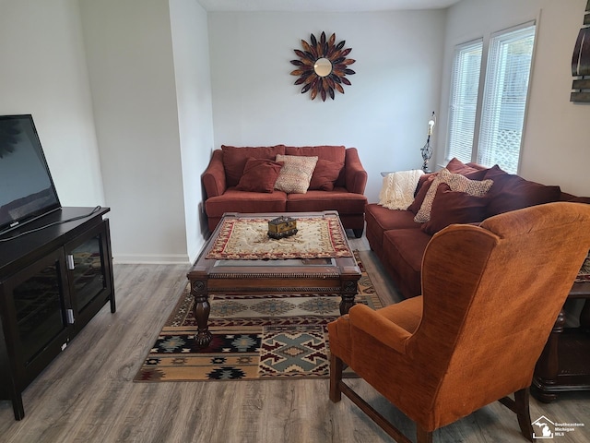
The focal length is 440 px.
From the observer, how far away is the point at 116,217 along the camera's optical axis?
4.00 metres

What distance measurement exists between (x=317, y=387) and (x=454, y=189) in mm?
1905

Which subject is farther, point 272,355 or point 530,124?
point 530,124

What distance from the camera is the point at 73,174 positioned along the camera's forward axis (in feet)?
11.2

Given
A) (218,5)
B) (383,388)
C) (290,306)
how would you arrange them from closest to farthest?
1. (383,388)
2. (290,306)
3. (218,5)

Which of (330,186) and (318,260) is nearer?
(318,260)

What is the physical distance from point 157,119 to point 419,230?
2.38 meters

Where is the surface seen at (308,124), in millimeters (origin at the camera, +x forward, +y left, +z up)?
(5422, -164, 1195)

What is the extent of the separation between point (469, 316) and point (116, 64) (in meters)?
3.45

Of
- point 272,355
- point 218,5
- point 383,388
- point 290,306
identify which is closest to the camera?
point 383,388

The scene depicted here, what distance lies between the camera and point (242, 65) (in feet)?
17.2

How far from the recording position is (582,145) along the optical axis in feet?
9.09

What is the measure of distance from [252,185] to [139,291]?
1793 mm

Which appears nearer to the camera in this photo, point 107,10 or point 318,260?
point 318,260

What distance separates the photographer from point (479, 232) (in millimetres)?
1317

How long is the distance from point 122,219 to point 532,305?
3.44 meters

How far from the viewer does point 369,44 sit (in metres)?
5.22

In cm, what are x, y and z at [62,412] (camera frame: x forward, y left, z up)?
(213, 113, -92)

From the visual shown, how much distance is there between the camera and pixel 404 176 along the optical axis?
4254mm

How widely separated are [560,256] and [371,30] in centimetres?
436

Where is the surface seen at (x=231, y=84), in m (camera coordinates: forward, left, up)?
(5.28, 0.76, 1.64)

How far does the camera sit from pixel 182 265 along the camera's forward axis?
4.04 metres

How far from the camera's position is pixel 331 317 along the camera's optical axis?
306 cm
